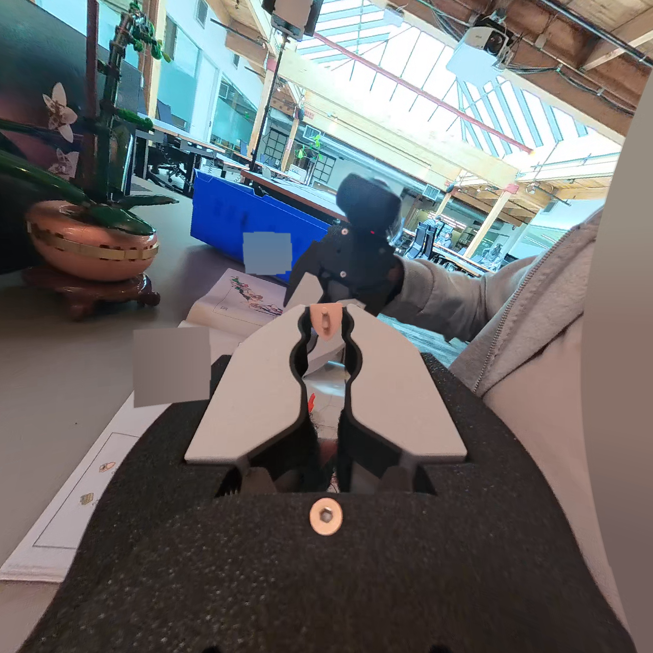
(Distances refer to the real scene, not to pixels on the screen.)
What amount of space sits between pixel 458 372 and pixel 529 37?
449.4 cm

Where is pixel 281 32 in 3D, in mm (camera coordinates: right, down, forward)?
(-280, -1843, 1715)

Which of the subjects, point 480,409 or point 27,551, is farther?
point 27,551

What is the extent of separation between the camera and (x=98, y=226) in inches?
7.96

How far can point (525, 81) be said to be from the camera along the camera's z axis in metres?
3.13

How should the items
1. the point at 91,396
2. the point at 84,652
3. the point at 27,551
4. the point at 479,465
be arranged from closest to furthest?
the point at 84,652
the point at 479,465
the point at 27,551
the point at 91,396

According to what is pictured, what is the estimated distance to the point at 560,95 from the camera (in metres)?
3.16

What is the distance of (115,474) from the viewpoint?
6.1cm

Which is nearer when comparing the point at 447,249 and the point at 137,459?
the point at 137,459

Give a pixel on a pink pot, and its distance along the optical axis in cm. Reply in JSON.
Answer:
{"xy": [91, 244], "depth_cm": 19.7}

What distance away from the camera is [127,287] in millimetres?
239

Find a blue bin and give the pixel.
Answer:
(254,226)

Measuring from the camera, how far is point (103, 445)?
0.15 m

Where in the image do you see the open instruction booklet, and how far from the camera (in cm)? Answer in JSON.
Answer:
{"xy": [244, 297], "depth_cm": 36.8}

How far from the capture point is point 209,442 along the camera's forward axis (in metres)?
0.07

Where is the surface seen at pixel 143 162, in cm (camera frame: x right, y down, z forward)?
(-182.1, -162.9, 272.5)

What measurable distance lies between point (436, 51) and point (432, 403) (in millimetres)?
5864

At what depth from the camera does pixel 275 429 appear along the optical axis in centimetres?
6.9

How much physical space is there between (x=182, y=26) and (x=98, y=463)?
6.66 meters

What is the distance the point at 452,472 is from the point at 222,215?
0.47 meters
